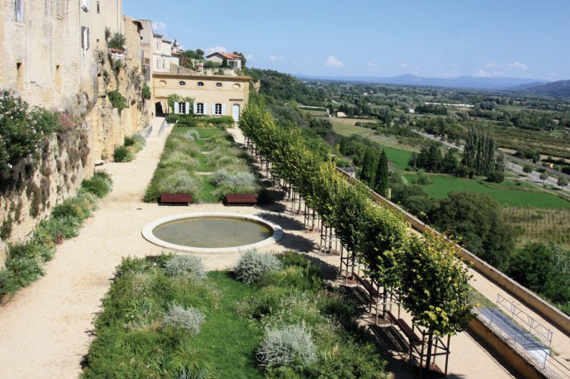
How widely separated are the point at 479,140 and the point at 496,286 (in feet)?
206

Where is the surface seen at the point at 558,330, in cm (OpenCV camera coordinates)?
(711, 369, 1236)

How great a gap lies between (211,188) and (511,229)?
64.4 feet

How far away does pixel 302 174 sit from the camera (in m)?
19.5

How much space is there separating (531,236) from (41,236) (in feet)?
140

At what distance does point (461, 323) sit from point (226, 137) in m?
34.7

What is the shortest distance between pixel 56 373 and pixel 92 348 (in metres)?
0.87

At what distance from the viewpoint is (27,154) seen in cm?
1501

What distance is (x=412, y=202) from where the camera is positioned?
35.9m

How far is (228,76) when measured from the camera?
168 ft

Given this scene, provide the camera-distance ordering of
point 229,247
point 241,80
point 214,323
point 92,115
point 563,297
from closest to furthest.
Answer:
point 214,323 < point 229,247 < point 563,297 < point 92,115 < point 241,80

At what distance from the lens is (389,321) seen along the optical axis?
1263 centimetres

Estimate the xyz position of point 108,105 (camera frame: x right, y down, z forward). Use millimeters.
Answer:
(-10627, -5041, 29313)

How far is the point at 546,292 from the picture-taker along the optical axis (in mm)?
21900

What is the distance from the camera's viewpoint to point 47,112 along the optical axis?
16.6m

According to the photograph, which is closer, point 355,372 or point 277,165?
point 355,372

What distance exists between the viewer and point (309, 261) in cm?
1526

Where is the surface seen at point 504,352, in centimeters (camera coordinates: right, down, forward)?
(516, 384, 1118)

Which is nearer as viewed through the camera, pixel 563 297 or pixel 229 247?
pixel 229 247

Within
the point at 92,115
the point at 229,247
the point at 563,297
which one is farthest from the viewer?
the point at 92,115

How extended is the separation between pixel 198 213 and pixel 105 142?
1149 cm

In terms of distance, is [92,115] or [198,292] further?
[92,115]

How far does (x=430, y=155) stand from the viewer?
7393 cm
